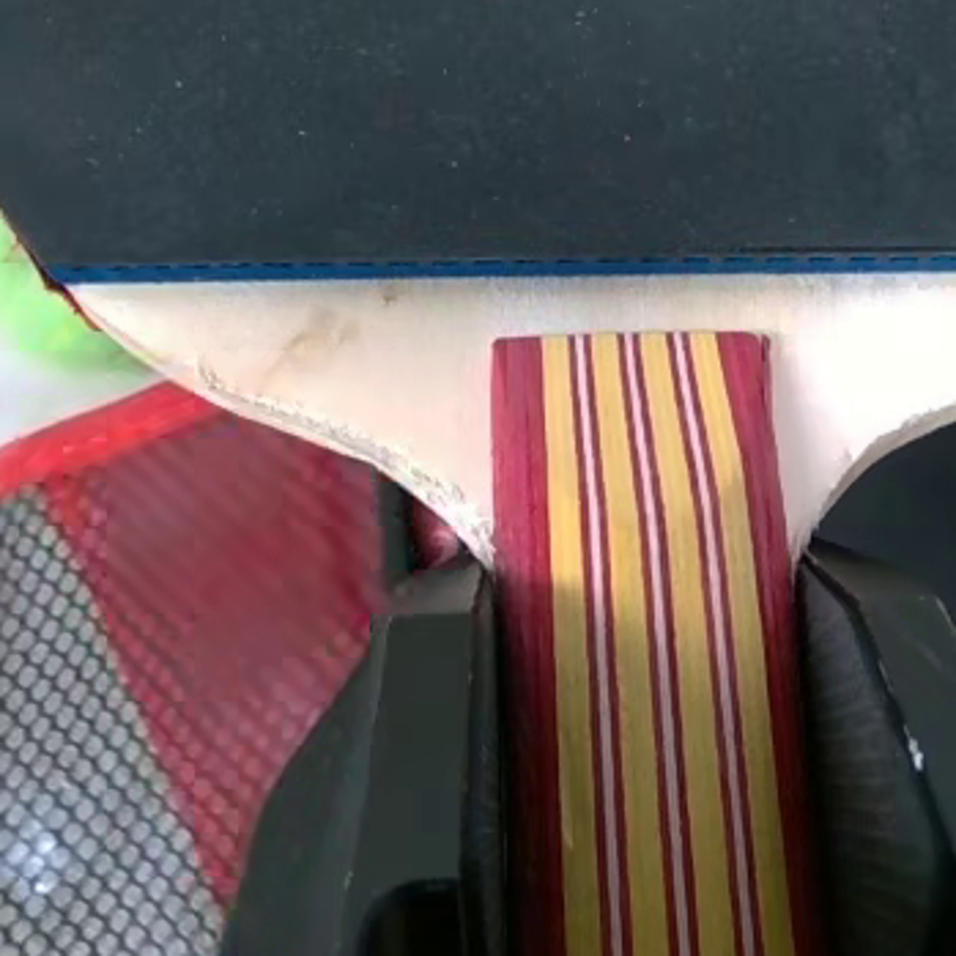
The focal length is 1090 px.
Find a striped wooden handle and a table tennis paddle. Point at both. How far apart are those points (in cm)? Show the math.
Striped wooden handle: at (634, 647), depth ≈ 8.1 cm
Table tennis paddle: at (601, 47), depth ≈ 10.5 cm
Offset in the image plane ≈ 5.5 cm
Depth offset = 10.5 − 8.1 = 2.4 cm
Distance = √(offset in the image plane² + depth offset²) = √(5.5² + 2.4²) = 6.0 cm
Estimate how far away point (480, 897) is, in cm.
6.1
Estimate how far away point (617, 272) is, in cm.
10.2
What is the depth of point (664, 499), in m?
0.09
